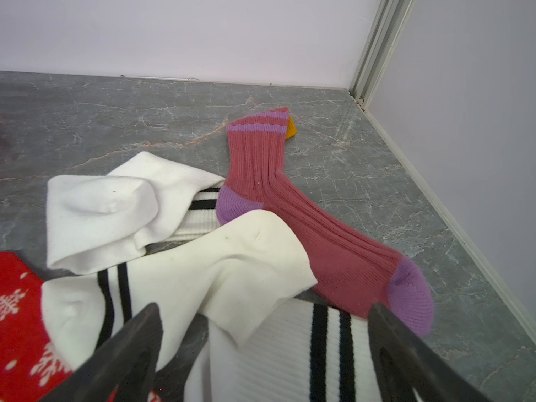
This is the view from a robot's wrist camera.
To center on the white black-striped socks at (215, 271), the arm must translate left.
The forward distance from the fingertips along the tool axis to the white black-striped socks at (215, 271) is 6.1 cm.
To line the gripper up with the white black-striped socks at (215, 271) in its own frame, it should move 3.4 cm left and 3.8 cm down.
